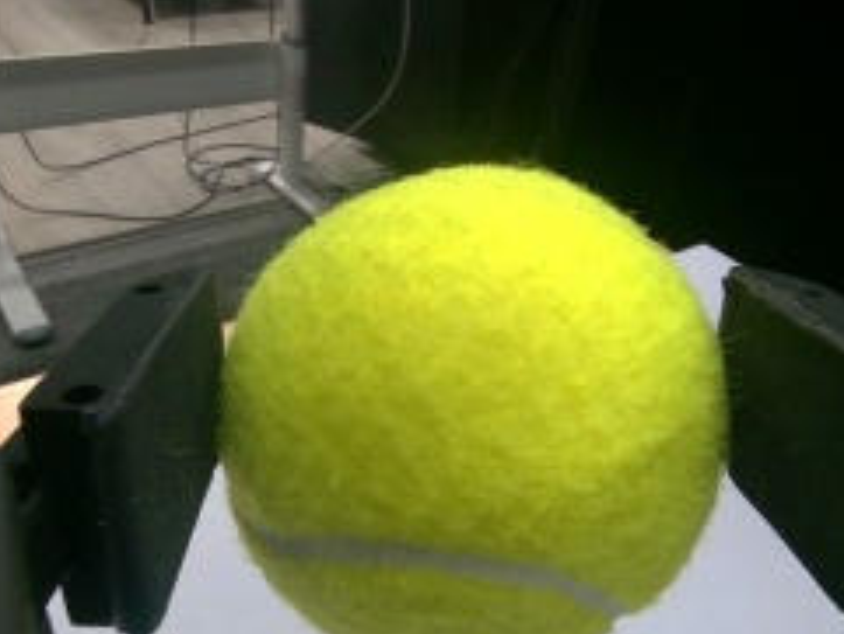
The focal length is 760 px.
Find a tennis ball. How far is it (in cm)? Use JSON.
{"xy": [474, 418], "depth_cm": 6.8}
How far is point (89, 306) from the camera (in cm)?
164.7
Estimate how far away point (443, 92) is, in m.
1.87
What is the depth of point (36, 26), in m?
3.07
